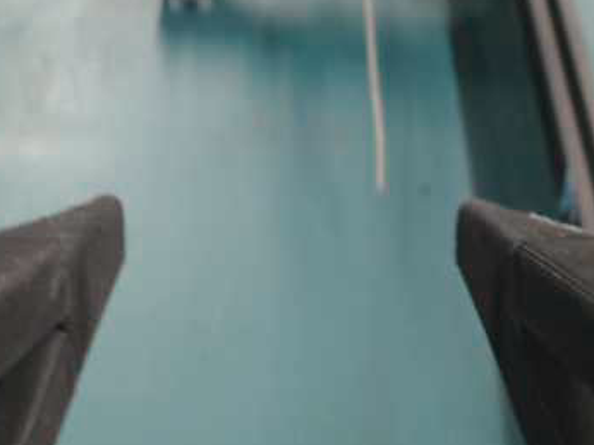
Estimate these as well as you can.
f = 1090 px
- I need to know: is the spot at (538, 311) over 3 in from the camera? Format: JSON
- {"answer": true}
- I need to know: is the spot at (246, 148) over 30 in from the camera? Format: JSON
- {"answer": false}
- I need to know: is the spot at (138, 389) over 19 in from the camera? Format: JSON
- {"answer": false}
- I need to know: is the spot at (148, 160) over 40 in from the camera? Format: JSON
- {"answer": false}
